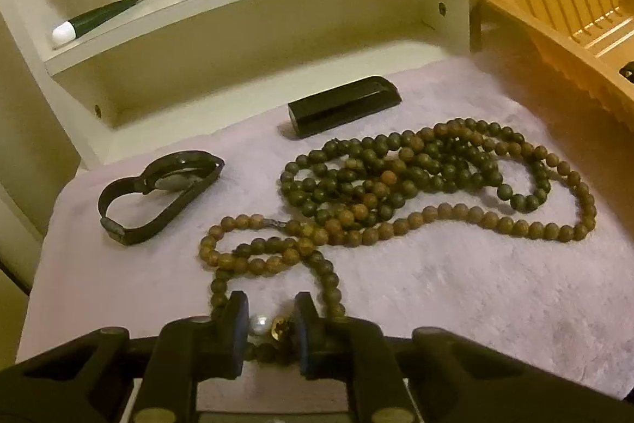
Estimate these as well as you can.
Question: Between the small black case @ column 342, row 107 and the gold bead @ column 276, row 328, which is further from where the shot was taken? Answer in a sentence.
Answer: Checking the gold bead @ column 276, row 328 against the small black case @ column 342, row 107, the farther from the camera turns out to be the small black case.

